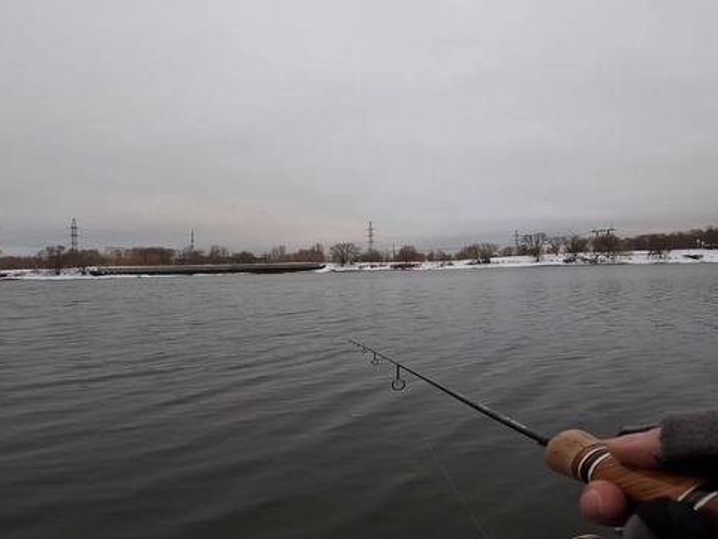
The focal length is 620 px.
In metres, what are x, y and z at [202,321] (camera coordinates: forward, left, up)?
(25.19, 6.27, -2.08)

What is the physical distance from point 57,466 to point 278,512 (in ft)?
9.78

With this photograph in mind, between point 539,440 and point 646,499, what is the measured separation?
1645mm

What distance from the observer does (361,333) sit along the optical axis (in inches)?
795

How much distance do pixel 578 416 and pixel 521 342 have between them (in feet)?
26.1

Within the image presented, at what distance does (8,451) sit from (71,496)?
81.1 inches

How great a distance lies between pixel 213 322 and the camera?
24.4 meters

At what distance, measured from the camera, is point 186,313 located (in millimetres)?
29571

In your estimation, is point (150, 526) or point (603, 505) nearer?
point (603, 505)

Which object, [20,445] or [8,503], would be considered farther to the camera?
[20,445]

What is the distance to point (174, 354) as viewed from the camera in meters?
15.6

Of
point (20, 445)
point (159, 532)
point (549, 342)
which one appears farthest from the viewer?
point (549, 342)

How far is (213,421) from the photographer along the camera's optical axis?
874 centimetres

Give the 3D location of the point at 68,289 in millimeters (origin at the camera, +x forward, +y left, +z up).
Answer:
(69567, 32055, -2246)

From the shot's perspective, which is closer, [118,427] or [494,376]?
[118,427]

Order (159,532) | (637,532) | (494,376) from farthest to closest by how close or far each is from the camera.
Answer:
(494,376) > (159,532) > (637,532)

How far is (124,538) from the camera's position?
511 centimetres

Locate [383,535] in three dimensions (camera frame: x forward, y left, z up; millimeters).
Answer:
(5051, -202, -2156)

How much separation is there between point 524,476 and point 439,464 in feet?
3.05

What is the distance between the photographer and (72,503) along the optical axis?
5858 mm

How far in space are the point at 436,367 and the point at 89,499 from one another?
8.19 m

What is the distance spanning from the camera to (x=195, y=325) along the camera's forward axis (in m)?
23.3

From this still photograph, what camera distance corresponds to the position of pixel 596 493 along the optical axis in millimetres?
2802
